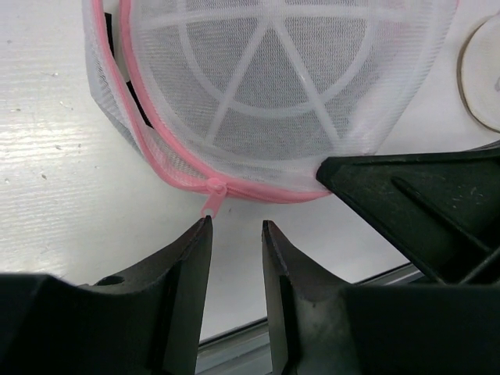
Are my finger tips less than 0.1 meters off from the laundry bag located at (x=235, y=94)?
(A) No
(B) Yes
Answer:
(B) Yes
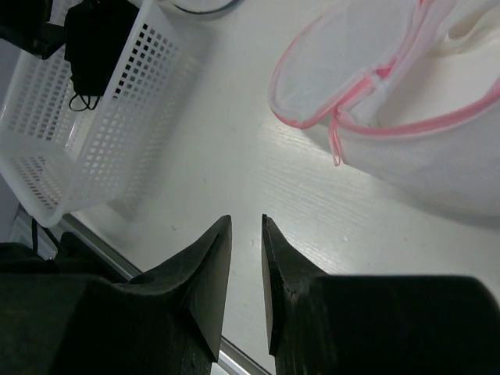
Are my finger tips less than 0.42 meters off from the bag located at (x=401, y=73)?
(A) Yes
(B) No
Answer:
(A) Yes
